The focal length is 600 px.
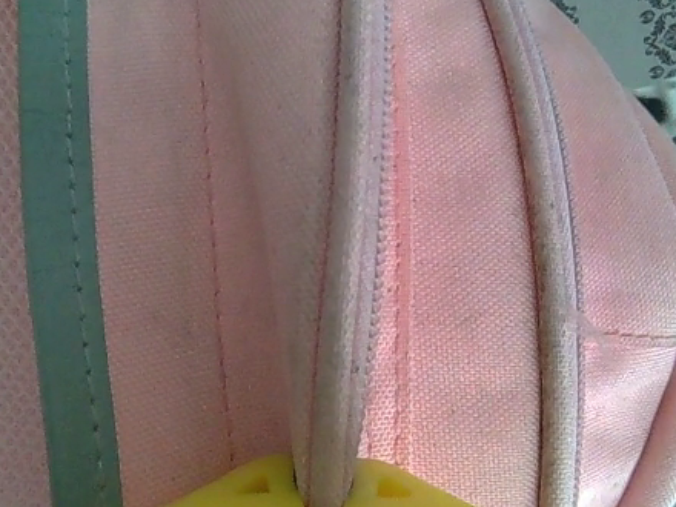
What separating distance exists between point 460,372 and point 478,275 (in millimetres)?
17

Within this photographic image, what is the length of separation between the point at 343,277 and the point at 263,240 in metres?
0.02

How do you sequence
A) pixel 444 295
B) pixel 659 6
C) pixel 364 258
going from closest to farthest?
pixel 364 258 < pixel 444 295 < pixel 659 6

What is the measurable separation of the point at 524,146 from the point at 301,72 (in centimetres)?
4.5

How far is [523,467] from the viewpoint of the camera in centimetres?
10.4

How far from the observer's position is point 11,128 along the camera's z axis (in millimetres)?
92

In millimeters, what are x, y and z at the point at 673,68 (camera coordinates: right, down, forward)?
(365, -201, 663)

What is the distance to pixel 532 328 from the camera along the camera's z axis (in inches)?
4.16

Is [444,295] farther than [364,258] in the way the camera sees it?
Yes

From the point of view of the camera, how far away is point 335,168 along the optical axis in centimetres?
8.2

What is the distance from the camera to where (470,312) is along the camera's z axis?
0.10 m

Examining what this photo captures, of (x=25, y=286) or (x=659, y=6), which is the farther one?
(x=659, y=6)

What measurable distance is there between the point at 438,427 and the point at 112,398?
2.06 inches

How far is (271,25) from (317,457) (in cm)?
6.1

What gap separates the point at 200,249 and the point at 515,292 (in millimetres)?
54

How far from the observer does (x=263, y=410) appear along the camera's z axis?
92 mm

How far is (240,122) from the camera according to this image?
92 mm

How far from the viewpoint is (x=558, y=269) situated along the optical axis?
10.6 cm

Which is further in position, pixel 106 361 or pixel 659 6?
pixel 659 6

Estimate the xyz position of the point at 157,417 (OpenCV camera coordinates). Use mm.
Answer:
(-28, 25, 92)

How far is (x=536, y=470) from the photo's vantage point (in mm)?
104

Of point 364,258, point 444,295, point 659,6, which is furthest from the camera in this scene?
point 659,6

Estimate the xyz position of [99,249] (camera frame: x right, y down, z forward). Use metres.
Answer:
(-0.037, -0.001, 0.091)
